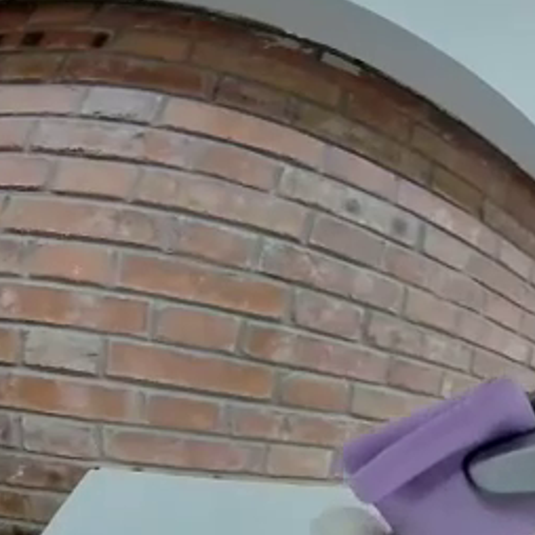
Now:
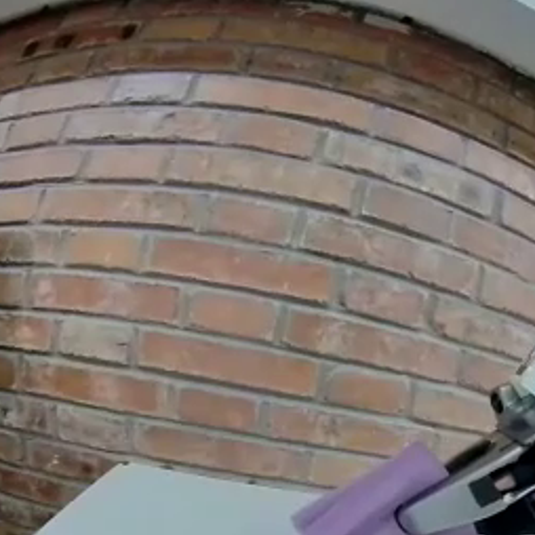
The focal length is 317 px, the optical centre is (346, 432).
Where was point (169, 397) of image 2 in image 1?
[139, 403]
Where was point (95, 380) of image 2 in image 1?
[63, 389]
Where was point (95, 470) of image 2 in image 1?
[64, 478]
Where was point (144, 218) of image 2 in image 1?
[113, 234]
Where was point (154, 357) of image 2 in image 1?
[124, 366]
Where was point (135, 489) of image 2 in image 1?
[119, 493]
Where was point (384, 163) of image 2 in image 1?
[330, 198]
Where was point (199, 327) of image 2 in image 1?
[167, 339]
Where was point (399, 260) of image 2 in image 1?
[340, 283]
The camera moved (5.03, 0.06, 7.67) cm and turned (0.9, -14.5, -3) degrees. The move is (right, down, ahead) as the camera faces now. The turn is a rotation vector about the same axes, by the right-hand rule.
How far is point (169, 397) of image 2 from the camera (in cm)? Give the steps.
In image 1: (139, 403)
Lens distortion: too large to triangulate
Depth by eye ≈ 37.6 cm
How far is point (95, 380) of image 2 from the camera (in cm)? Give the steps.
In image 1: (63, 389)
Lens distortion: too large to triangulate
Depth by eye ≈ 35.2 cm
